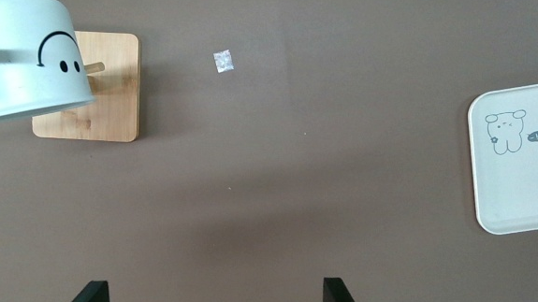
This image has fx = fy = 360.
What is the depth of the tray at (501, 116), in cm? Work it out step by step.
Actual span ≈ 21.8 cm
Edge pixels: (502, 90), (502, 233)
Apparent span = 233 - 90 = 143 px
Depth = focal length · actual span / apparent span = 360 · 21.8 / 143 = 54.9 cm
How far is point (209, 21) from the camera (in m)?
0.534
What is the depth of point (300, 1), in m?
0.527
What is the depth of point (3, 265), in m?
0.587
